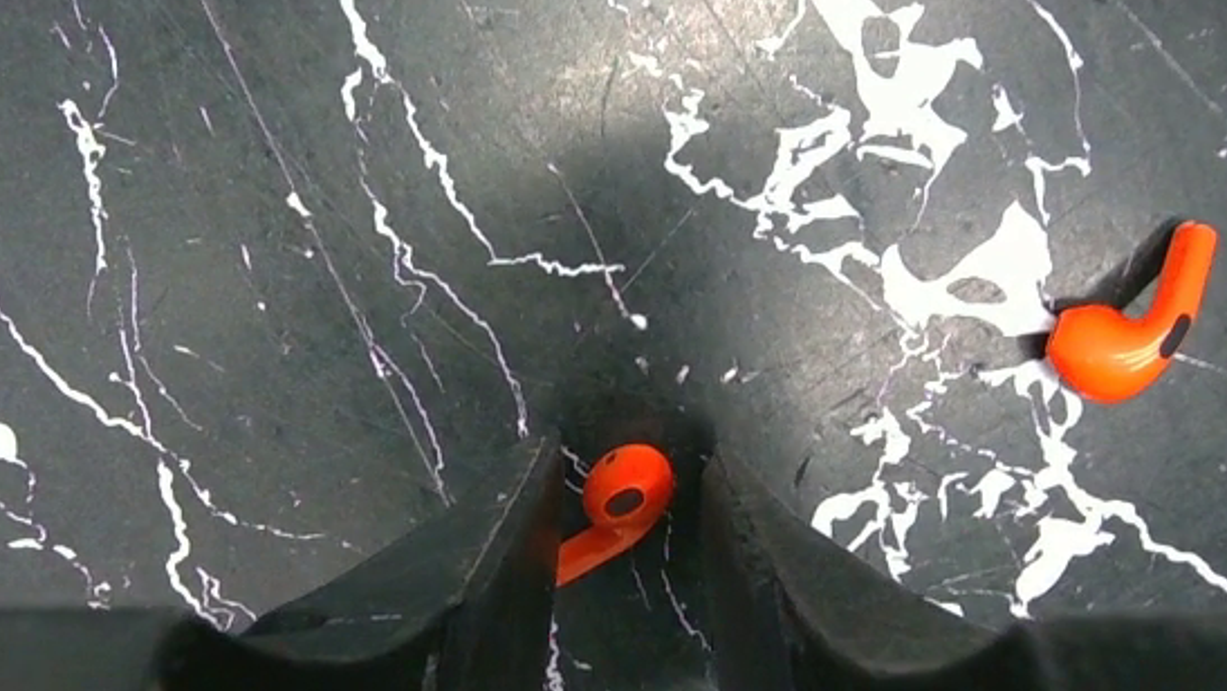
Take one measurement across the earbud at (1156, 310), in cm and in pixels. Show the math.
Physical size ≈ 2.7 cm
Edge pixels: (1063, 379), (1208, 273)
Size in pixels = √((1208 - 1063)² + (379 - 273)²) = 180 px
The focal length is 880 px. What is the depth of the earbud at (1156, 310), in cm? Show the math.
Distance from the camera = focal length · physical size / size in pixels = 880 · 2.7 / 180 = 13.2 cm
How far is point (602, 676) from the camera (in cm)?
16.1
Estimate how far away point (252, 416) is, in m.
0.15
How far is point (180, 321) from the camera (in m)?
0.15
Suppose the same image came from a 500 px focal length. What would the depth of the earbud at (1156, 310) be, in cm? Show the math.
Distance from the camera = focal length · physical size / size in pixels = 500 · 2.7 / 180 = 7.5 cm
